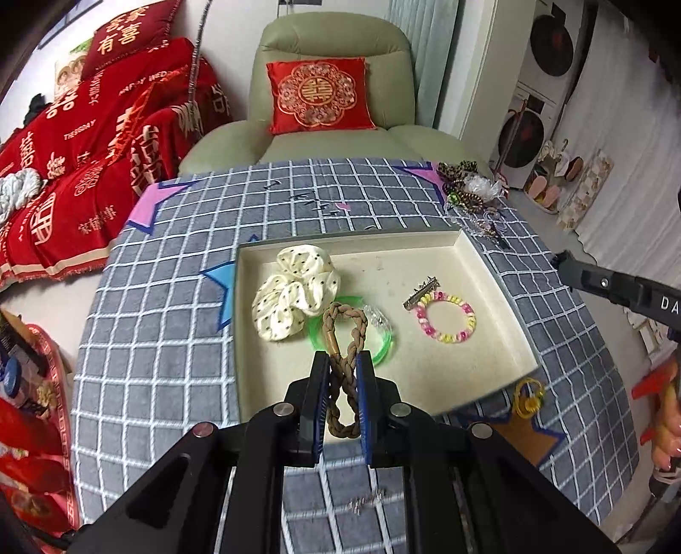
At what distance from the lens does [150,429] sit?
0.563 feet

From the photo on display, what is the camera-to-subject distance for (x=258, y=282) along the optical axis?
0.917ft

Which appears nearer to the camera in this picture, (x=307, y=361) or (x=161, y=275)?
(x=307, y=361)

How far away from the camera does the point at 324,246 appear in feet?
0.99

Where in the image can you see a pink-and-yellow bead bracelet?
(447, 318)

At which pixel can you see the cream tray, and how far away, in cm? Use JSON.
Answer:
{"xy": [517, 341], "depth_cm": 24.6}

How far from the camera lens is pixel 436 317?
0.27 metres

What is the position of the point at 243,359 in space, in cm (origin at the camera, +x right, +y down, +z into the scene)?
(-8.8, 6.0, 21.3)

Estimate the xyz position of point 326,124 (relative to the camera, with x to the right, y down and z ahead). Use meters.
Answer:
(-0.064, -0.631, 0.849)

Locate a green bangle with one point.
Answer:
(383,347)

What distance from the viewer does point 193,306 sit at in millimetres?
256

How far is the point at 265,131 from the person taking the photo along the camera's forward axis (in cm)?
82.3

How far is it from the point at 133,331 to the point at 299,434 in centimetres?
27.9

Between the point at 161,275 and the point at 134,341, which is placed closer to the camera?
the point at 134,341

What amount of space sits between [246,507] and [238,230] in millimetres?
347

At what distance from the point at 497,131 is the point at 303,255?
1.40 m

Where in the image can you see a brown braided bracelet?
[343,337]

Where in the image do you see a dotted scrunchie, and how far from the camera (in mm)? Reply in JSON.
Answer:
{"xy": [294, 294], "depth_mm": 219}

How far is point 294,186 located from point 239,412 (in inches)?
14.06

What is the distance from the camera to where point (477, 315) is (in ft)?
0.93

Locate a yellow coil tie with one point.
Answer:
(528, 396)

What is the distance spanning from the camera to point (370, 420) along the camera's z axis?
0.229ft
